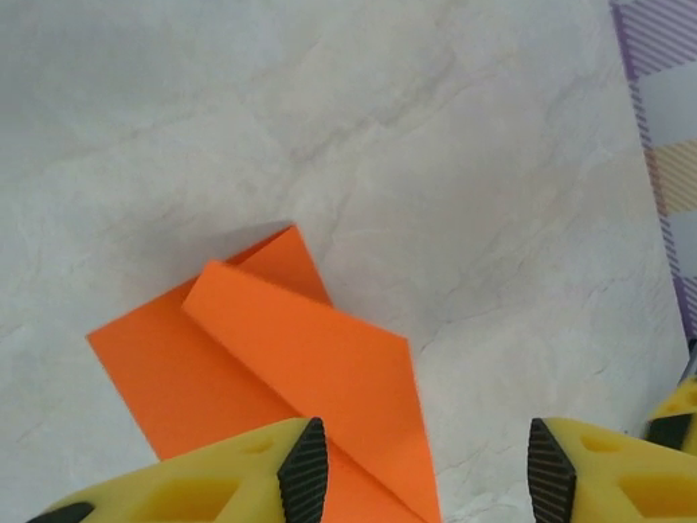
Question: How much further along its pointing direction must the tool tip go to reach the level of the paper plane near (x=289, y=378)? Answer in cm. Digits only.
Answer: 9.6

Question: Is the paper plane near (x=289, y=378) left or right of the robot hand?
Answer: left

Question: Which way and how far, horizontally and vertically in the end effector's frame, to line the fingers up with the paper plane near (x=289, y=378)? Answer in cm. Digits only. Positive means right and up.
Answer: [-5.3, -6.6]

